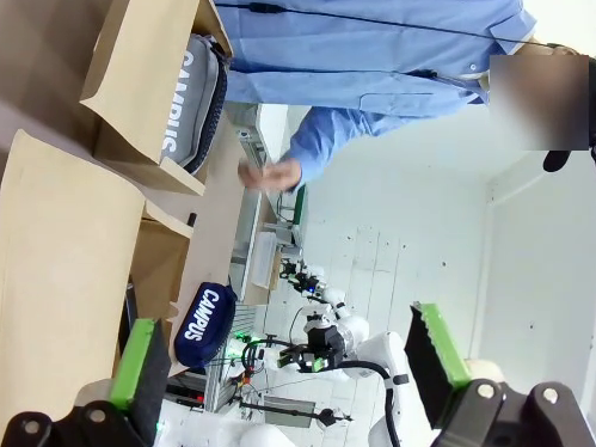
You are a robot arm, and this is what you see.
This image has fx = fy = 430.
Q: Please identify which of pixel (x=552, y=227) and pixel (x=378, y=252) is nearest the camera.
A: pixel (x=552, y=227)
Q: From where this photo was taken, how far away is pixel (x=515, y=165)? Answer in metres.
A: 3.52
Q: Camera-to-pixel (x=151, y=1) range? Answer in metres.
A: 0.33
Q: How far is pixel (x=386, y=149) from me, looking through this camera? Answer in metres.
A: 3.75
